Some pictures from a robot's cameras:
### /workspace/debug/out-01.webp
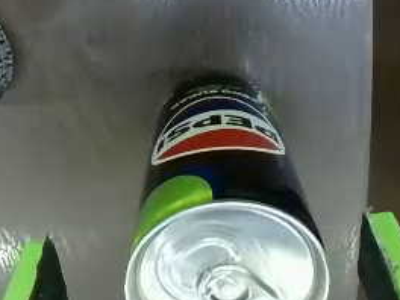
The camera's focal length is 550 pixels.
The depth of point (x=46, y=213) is 253 mm.
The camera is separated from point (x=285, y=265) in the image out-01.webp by 138 mm.
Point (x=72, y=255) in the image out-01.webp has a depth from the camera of 263 mm.
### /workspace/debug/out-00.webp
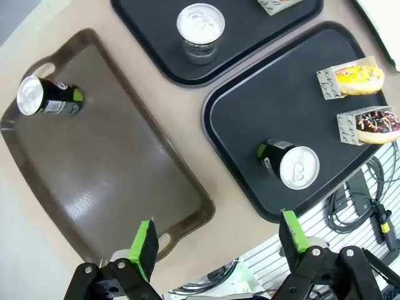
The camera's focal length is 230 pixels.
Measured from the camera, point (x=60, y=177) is 350 mm away.
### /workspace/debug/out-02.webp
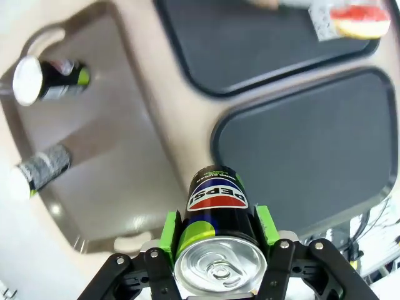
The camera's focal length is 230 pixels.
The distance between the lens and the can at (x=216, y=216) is 126 mm.
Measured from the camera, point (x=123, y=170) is 341 mm away.
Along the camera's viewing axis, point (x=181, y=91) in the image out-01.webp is 231 mm out.
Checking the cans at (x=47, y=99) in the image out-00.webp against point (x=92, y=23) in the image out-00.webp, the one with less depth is the cans at (x=47, y=99) in the image out-00.webp.
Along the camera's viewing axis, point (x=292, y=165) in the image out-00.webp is 244 mm out.
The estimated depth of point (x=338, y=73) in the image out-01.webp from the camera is 248 mm.
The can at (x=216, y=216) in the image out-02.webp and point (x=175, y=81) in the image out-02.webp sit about 226 mm from each other.
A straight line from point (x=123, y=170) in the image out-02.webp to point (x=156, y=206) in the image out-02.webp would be 81 mm long.
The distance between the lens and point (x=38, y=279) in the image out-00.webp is 377 mm.
